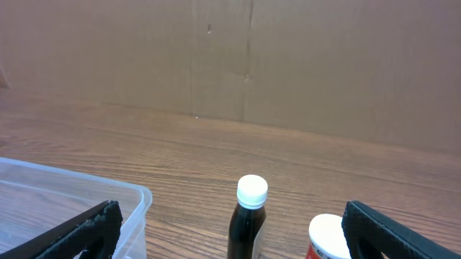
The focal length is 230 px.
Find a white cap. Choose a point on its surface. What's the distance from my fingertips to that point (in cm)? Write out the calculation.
Where the fingertips would meet: pixel (227, 214), depth ≈ 9.5 cm
White cap: pixel (252, 186), depth ≈ 17.6 cm
Ahead = object depth - fingertip depth = 17.6 - 9.5 = 8.1 cm
Right of the fingertips ≈ 1.8 cm
Down from the fingertips ≈ 0.9 cm
Distance = √(ahead² + right² + down²) = √(8.1² + 1.8² + 0.9²) = 8.3 cm
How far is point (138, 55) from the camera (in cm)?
63.9
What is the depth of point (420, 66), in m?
0.50
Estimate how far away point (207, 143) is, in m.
0.53
